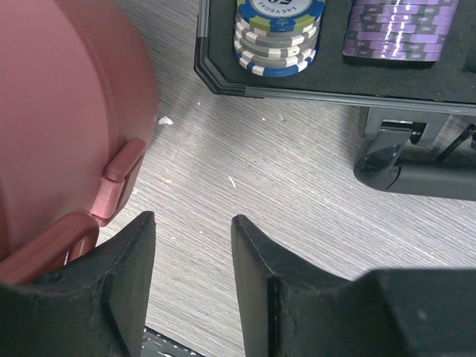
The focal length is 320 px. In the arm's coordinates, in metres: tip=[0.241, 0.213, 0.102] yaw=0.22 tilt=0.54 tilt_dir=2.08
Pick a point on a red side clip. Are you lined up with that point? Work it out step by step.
Red side clip: at (117, 180)
Where the gripper would land: (215, 163)
Error right in the picture: about -0.024 m
Error up in the picture: about 0.027 m (measured parallel to the ground, though from here the point appears below the landing spot)
Picture right, in the arm's axes = (cos(yaw), sin(yaw)) = (cos(0.22), sin(0.22)) = (0.976, 0.218)
Picture up, in the arm's axes = (-sin(yaw), cos(yaw)) = (-0.218, 0.976)
Move = error right * picture right + error up * picture up = -0.024 * (0.976, 0.218) + 0.027 * (-0.218, 0.976) = (-0.029, 0.021) m
Goal = tip + move = (0.241, 0.213) + (-0.029, 0.021) = (0.212, 0.234) m
Length of the move = sqrt((-0.029)^2 + 0.021^2) = 0.036 m
Lined up (within 0.02 m)? 0.036 >= 0.02, so no
